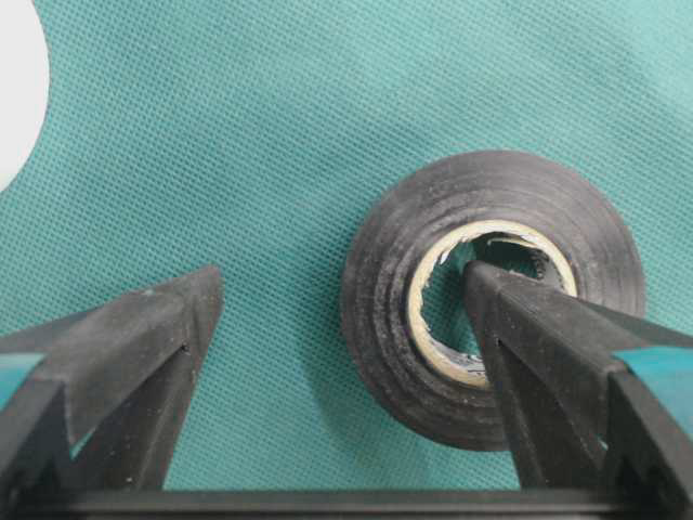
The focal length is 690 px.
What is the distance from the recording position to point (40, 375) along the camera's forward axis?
9.5 cm

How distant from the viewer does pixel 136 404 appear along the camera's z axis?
13.5cm

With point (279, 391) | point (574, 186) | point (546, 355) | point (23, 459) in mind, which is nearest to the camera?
point (23, 459)

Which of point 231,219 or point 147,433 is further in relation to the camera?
point 231,219

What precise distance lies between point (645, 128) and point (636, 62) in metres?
0.016

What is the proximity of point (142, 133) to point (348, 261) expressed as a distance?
0.060 meters

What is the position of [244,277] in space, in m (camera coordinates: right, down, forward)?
(-0.023, 0.006, 0.170)

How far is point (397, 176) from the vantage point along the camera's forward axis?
16.8 cm

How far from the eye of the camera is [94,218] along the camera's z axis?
0.553ft

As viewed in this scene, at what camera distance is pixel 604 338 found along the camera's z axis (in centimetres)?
10.6

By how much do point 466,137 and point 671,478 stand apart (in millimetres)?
105

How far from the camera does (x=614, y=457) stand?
0.089 metres

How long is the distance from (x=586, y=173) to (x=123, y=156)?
0.113 meters

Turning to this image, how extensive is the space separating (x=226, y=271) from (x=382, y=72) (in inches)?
2.42

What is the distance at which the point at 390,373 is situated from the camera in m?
0.152

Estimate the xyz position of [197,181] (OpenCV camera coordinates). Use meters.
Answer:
(-0.034, -0.018, 0.168)

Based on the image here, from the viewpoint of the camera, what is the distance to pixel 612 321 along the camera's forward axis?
115mm

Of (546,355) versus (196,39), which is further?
(196,39)

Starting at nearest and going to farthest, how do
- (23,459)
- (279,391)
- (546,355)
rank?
(23,459), (546,355), (279,391)

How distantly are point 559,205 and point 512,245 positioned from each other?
19 millimetres

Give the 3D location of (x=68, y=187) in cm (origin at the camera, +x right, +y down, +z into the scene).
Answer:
(-6.6, -1.6, 16.8)

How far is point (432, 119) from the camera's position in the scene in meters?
0.167

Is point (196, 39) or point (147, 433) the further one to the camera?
point (196, 39)
